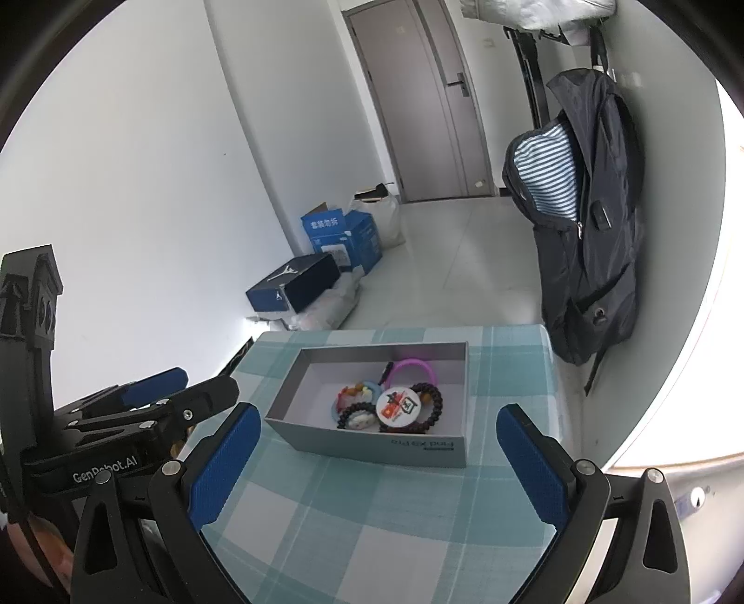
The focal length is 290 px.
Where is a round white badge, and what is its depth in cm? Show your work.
Position in the image: (399, 405)
Endpoints: (388, 426), (407, 387)
Size in the image = √((407 - 388)² + (426 - 387)²) = 43 px
Real size ≈ 4.1 cm
Depth = focal length · real size / size in the image = 290 · 4.1 / 43 = 27.7 cm
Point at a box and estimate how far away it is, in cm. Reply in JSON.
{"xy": [298, 414], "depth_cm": 29.0}
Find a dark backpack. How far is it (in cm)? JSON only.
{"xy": [574, 173], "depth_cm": 28.9}
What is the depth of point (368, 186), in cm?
203.3
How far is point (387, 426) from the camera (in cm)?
25.6
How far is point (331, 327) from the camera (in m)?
1.096
